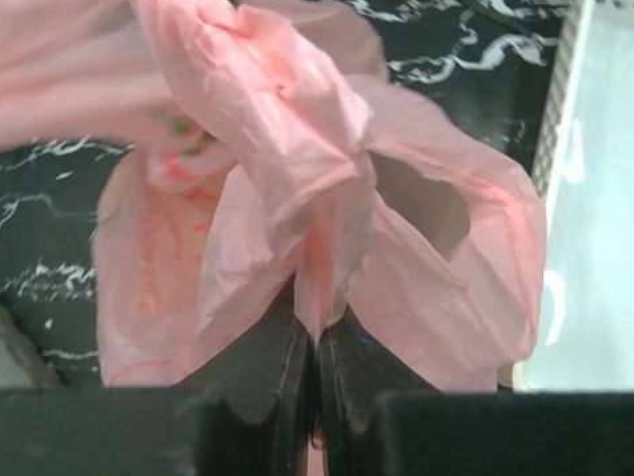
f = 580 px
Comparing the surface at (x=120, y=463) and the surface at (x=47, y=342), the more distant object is the surface at (x=47, y=342).
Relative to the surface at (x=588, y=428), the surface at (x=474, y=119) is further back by 36.4 centimetres.
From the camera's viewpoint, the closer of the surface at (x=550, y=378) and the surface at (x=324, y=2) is the surface at (x=550, y=378).
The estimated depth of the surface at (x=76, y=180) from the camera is 40.0 centimetres.
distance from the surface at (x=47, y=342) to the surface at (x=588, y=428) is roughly 39.6 centimetres
